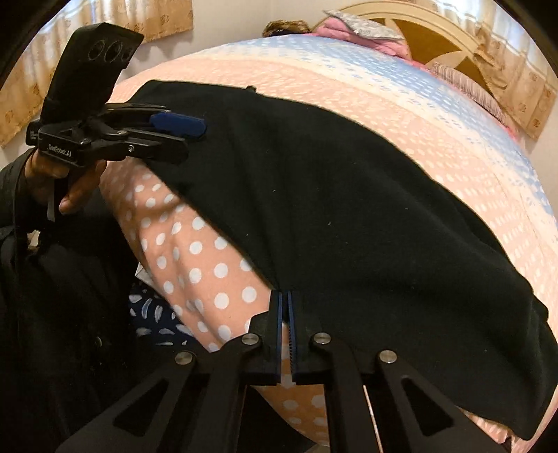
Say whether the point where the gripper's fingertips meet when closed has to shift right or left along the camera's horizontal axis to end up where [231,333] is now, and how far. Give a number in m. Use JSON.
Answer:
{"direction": "left", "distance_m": 0.031}

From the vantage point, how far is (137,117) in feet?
0.478

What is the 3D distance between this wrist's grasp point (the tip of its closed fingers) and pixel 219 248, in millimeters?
54

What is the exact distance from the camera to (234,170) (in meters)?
0.159

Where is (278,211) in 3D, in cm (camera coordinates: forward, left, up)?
(13.4, 0.2, 1.7)

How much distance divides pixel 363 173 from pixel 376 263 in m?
0.061

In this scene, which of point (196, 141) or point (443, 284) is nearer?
point (443, 284)

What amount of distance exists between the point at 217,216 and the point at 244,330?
80 mm

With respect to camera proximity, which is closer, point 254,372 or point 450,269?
point 254,372

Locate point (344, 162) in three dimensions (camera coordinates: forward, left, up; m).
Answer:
(0.136, -0.044, 0.052)

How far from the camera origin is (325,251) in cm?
12.1

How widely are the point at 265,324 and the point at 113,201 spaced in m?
0.205

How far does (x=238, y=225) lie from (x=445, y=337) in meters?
0.157

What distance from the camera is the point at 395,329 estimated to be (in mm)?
101

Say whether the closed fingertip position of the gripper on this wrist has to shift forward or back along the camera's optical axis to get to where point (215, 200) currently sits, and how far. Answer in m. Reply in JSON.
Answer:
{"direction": "forward", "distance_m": 0.025}

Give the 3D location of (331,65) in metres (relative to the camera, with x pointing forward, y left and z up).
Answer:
(0.391, -0.125, 0.430)

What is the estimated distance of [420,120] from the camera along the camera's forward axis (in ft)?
0.858

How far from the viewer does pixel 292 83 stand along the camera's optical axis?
0.302m

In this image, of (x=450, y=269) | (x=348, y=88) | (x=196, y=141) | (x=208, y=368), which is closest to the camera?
(x=208, y=368)

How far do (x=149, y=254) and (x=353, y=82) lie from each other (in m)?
0.459

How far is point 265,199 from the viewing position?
0.138 meters

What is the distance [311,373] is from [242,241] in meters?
0.095

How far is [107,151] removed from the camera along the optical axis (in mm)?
89

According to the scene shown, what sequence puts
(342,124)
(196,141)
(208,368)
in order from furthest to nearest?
(196,141)
(342,124)
(208,368)

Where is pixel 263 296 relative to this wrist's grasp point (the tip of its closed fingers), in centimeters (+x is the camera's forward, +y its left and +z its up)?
(0.0, 1.2, 0.1)

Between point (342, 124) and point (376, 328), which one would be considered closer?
point (376, 328)

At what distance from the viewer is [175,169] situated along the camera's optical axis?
6.83 inches
